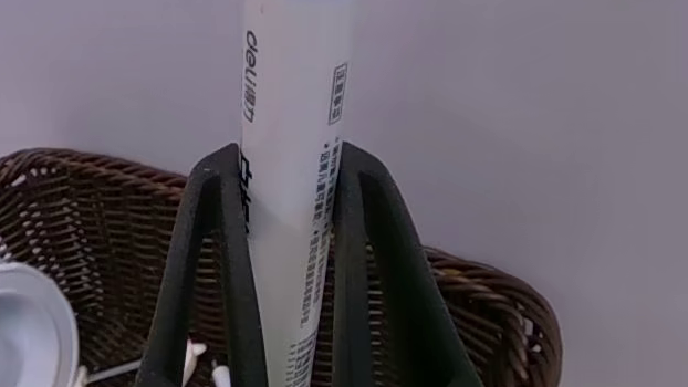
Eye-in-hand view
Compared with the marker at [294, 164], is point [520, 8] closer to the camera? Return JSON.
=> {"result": false}
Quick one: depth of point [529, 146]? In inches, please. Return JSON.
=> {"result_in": 10.6}
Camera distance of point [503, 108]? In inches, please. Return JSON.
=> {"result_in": 10.5}
